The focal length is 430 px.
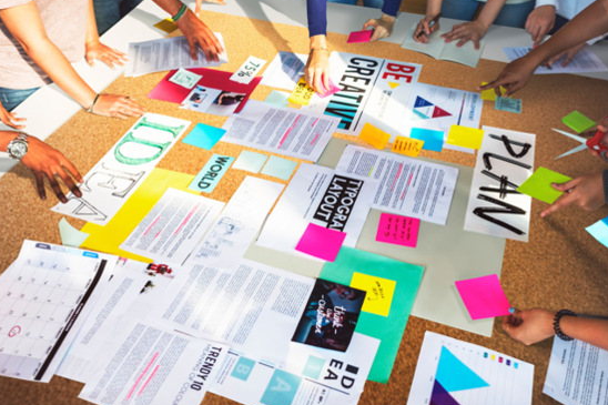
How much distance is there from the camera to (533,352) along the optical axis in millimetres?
725

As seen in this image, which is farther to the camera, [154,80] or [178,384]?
[154,80]

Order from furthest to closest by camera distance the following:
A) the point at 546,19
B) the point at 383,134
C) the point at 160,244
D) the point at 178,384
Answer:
the point at 546,19 > the point at 383,134 > the point at 160,244 > the point at 178,384

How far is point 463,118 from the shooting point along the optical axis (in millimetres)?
1124

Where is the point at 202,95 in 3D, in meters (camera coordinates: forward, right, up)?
(1.22, -0.29, 0.30)

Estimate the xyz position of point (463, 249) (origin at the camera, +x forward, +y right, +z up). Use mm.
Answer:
(859, 316, -92)

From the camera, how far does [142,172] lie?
3.35ft

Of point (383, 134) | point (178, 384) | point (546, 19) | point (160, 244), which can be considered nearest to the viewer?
point (178, 384)

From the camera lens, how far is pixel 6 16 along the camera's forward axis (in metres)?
1.00

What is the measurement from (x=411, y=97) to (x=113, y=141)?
2.61 ft

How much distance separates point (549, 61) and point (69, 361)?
4.62 ft

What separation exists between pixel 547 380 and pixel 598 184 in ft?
1.45

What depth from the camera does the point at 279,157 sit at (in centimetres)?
105

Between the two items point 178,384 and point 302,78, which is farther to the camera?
point 302,78

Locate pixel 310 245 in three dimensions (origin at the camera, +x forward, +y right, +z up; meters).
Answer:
(0.87, 0.01, -0.09)

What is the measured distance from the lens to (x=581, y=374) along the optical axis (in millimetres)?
697

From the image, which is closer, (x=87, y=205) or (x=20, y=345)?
(x=20, y=345)

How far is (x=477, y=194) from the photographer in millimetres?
951

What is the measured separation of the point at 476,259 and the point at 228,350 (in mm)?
495

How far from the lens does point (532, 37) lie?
4.45 feet

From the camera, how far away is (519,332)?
28.8 inches

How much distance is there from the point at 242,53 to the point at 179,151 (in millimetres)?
466

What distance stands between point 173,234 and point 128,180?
0.22m
